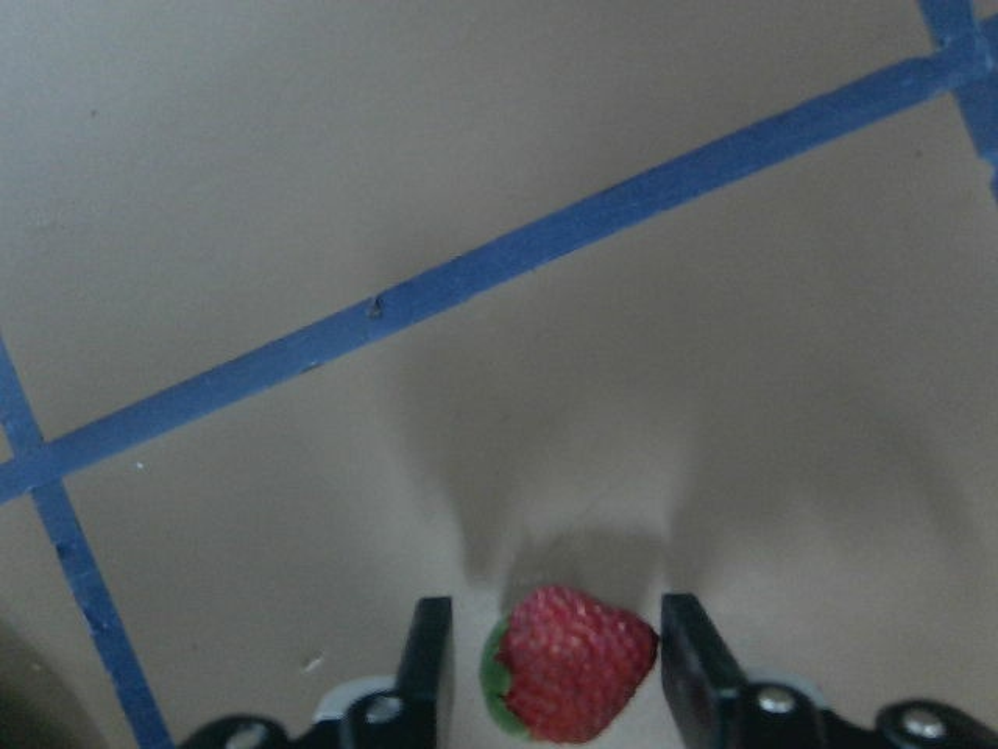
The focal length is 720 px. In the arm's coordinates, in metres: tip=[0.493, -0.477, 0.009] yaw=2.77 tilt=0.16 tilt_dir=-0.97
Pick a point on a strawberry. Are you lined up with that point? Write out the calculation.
Strawberry: at (569, 656)
Where the gripper would land: (556, 637)
Offset right in the image ~ 0.004 m
Offset up in the image ~ 0.001 m
Image right, in the arm's axes = (cos(yaw), sin(yaw)) = (cos(2.77), sin(2.77)) = (-0.932, 0.363)
Image up, in the arm's axes = (-sin(yaw), cos(yaw)) = (-0.363, -0.932)
Move = offset right * image right + offset up * image up = 0.004 * (-0.932, 0.363) + 0.001 * (-0.363, -0.932) = (-0.004, 0.001) m
Goal = tip + move = (0.493, -0.477) + (-0.004, 0.001) = (0.489, -0.476) m
Distance to move = sqrt((-0.004)**2 + 0.001**2) = 0.004 m
Lined up (within 0.02 m)? 0.004 < 0.02, so yes
